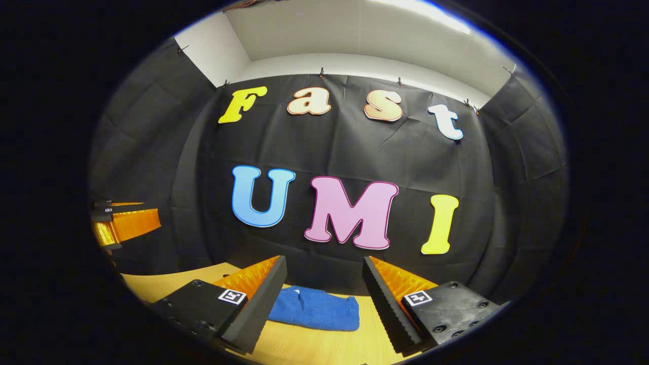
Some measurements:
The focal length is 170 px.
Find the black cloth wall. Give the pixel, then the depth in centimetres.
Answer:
(344, 152), 66.9 cm
